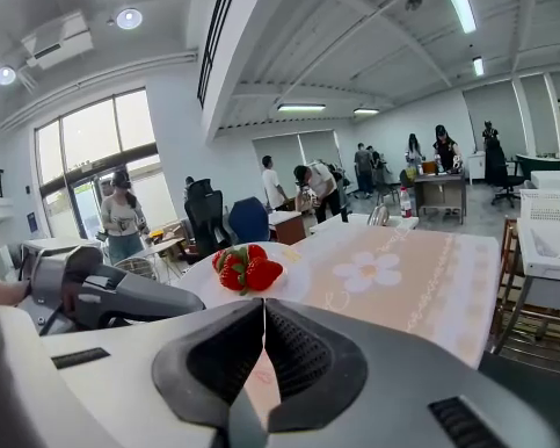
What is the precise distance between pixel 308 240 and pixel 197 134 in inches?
170.01

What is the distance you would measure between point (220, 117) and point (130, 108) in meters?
2.923

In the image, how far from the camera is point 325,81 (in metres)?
2.808

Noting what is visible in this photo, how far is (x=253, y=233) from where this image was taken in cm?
178.4

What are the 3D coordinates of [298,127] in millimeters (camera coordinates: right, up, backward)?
(595, 2885, -4796)

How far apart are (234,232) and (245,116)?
311.6 centimetres

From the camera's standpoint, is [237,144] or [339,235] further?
[237,144]

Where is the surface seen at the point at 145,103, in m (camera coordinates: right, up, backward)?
(-3.419, 3.088, -3.154)

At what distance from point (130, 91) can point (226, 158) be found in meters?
3.309

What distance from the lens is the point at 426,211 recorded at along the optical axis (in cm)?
279.4

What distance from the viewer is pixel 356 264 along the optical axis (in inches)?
18.45

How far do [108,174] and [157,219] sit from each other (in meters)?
1.716

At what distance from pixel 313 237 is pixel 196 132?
432.8cm

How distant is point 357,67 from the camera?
2405mm

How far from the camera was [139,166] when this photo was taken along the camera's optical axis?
3419 mm

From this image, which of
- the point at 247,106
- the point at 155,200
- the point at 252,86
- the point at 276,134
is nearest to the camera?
the point at 252,86

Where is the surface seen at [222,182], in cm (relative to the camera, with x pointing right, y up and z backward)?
(-144.3, 102.7, -413.1)

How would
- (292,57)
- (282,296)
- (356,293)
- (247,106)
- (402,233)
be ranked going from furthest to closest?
(247,106), (292,57), (402,233), (356,293), (282,296)

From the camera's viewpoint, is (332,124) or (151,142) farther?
(332,124)

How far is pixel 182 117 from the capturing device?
3.479 meters

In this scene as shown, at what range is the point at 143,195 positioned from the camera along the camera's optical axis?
3564 millimetres

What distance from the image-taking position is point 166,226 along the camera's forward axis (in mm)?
3543

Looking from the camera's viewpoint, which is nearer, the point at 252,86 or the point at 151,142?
the point at 252,86
